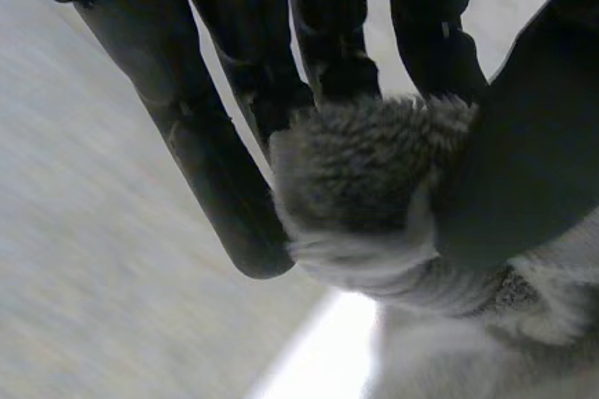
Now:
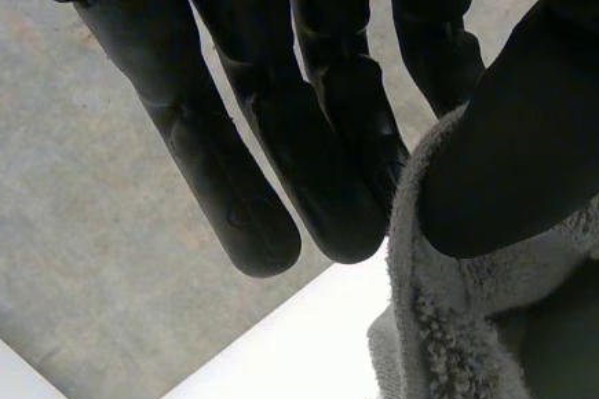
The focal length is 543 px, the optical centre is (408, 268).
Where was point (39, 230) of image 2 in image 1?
out of view
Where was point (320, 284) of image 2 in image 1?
out of view
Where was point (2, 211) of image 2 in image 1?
out of view
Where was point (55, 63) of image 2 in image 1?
out of view
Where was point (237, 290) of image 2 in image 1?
out of view
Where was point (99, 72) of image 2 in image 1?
out of view
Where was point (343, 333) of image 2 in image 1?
out of view
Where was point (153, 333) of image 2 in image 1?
out of view
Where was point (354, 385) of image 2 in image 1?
out of view
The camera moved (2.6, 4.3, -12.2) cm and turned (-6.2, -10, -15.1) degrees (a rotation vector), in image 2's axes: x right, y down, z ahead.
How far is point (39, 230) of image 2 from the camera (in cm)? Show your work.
In image 1: out of view, so can't triangulate
Depth by eye ≈ 66.3 cm
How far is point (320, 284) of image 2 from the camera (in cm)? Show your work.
In image 1: out of view, so can't triangulate
Depth by eye ≈ 75.0 cm
